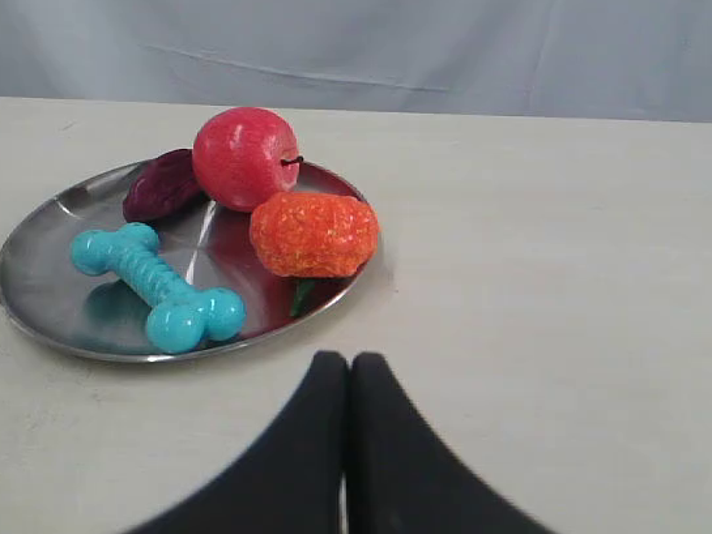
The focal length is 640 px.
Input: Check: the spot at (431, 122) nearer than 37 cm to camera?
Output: no
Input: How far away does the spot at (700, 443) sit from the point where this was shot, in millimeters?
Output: 337
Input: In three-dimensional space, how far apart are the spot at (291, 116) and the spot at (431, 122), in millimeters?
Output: 145
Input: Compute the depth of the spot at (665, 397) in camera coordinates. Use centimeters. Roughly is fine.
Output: 36
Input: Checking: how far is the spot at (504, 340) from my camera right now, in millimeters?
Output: 397
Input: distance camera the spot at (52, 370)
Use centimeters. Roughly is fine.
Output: 38
